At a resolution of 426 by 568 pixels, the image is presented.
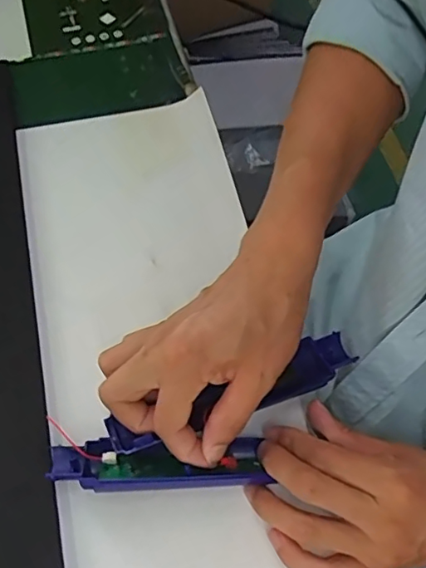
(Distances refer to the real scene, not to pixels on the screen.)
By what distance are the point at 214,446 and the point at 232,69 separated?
3.897ft

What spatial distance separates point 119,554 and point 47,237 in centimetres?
25.0

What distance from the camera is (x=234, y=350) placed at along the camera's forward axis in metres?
0.296

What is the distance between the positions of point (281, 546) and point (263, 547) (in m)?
0.021

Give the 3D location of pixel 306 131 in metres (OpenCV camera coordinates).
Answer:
(0.056, -0.090, 0.360)

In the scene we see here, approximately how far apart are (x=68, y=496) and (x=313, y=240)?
0.217 meters

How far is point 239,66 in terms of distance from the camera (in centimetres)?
136.0

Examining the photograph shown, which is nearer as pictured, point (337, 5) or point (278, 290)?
point (278, 290)

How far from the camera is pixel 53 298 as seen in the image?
0.413m

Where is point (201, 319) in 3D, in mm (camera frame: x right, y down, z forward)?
(-7, 22, 308)

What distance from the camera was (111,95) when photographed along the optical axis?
1.742ft

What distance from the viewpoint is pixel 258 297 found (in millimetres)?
303

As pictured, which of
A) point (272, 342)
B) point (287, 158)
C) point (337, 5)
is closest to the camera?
point (272, 342)

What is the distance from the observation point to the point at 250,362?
0.299 metres

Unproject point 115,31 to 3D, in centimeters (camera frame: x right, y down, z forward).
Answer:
(-9.8, -24.1, 57.8)

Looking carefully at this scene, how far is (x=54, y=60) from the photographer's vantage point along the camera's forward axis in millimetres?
553

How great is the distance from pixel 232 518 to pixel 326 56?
0.995 ft

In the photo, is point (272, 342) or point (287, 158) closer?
point (272, 342)

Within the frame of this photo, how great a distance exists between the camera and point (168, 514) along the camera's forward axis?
13.03 inches

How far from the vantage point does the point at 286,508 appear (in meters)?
0.305

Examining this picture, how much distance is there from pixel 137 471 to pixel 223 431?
2.51 inches

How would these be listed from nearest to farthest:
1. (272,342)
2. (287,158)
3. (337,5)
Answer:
(272,342), (287,158), (337,5)
